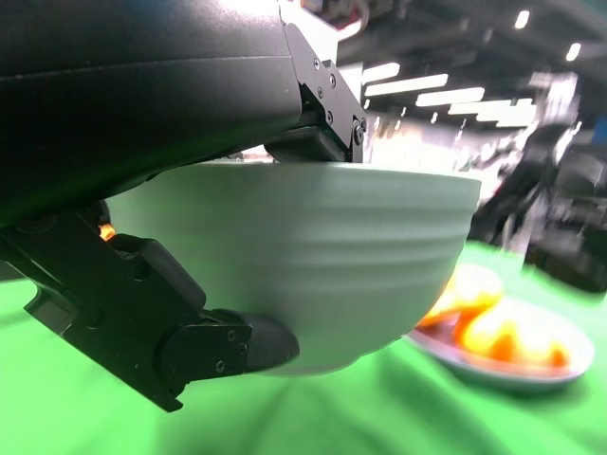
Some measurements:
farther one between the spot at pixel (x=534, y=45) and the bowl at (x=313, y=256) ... The spot at pixel (x=534, y=45).
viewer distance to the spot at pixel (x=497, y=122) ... 5220 mm.
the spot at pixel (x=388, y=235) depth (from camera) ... 105 mm.
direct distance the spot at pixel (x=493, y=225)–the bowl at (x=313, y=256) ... 2218 mm.
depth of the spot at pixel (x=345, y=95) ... 111 mm.
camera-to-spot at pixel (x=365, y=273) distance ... 109 mm.
